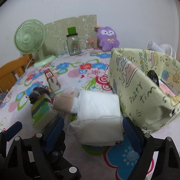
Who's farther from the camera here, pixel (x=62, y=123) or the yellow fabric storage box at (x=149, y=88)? pixel (x=62, y=123)
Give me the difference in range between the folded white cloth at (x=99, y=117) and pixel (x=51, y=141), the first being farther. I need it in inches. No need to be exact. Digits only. 2
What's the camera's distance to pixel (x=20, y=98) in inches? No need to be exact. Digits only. 9
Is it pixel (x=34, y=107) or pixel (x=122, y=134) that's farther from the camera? pixel (x=34, y=107)
